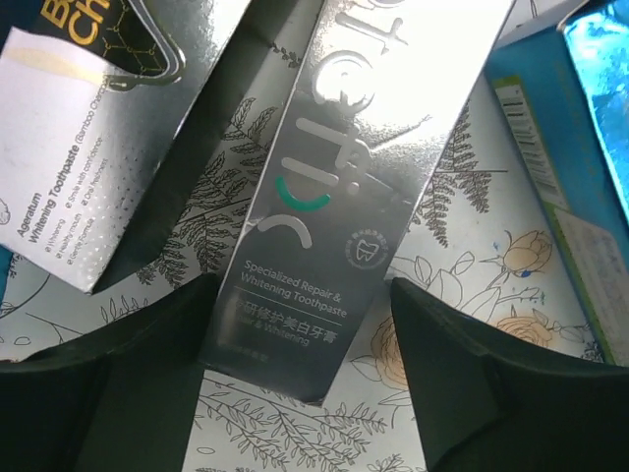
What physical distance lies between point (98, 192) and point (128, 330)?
0.122ft

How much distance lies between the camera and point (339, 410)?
0.17 meters

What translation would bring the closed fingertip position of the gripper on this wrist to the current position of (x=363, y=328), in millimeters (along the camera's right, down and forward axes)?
(24, 18, 8)

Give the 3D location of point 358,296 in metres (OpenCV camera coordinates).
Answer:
(0.015, 0.016, 0.110)

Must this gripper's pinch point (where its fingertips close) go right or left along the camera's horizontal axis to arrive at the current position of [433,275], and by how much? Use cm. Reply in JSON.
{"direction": "right", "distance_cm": 5.1}

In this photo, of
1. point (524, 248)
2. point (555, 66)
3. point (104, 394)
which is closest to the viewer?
point (104, 394)

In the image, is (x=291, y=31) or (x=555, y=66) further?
(x=291, y=31)

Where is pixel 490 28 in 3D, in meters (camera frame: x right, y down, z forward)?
(0.046, -0.052, 0.095)

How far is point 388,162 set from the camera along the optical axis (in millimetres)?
102

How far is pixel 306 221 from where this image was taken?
0.347 feet

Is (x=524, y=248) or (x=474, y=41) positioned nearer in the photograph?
(x=474, y=41)

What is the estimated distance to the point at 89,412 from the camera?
0.218 ft

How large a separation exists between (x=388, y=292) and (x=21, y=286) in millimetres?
147

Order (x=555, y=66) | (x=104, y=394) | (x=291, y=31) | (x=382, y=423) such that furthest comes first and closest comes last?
1. (x=382, y=423)
2. (x=291, y=31)
3. (x=555, y=66)
4. (x=104, y=394)

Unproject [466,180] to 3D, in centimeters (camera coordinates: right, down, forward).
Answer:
(5.8, -2.2, 14.0)

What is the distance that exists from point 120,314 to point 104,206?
2.77 inches

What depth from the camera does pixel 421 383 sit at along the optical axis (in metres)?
0.11

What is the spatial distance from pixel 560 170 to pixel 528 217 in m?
0.04

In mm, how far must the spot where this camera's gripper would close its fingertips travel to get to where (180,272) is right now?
48

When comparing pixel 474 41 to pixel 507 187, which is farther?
pixel 507 187

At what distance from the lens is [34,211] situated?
4.01 inches

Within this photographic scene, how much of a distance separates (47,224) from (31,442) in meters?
0.06

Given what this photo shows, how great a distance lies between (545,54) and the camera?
93 mm

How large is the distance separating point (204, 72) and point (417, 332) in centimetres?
9.3

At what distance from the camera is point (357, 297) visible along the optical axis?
110 millimetres

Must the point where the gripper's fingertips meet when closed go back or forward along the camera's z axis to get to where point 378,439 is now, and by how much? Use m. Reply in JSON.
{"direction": "forward", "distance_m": 0.022}

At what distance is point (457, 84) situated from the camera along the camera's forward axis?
0.318 ft
